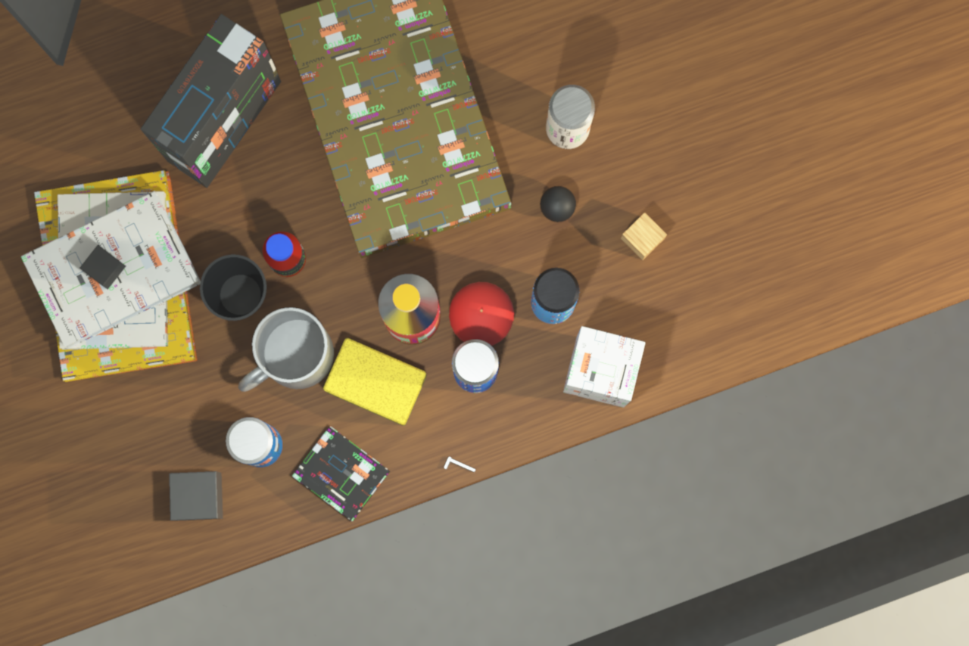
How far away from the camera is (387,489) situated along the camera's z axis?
263.3 cm

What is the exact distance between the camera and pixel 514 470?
11.545 ft

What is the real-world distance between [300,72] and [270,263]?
237 millimetres

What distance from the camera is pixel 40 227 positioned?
8.666ft

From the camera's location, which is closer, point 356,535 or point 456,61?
point 456,61

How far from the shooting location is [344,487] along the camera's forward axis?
261.1 cm

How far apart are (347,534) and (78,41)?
110.4 cm

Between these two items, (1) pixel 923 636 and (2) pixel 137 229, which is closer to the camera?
(2) pixel 137 229

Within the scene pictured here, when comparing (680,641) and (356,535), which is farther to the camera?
(356,535)

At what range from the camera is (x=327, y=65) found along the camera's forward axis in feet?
8.627

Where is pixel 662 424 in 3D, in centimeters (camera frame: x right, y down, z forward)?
(28.6, 16.4, 352.6)

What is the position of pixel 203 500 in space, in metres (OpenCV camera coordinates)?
(-0.330, 0.208, 2.576)

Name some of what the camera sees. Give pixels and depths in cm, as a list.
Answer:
- hex key [458, 464]: 263.2 cm
- can [253, 442]: 250.5 cm

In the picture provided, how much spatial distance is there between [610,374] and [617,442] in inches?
40.08

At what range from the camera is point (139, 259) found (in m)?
2.594

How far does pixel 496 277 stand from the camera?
265.8 cm

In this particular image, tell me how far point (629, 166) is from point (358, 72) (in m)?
0.348

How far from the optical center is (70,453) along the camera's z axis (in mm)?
2637
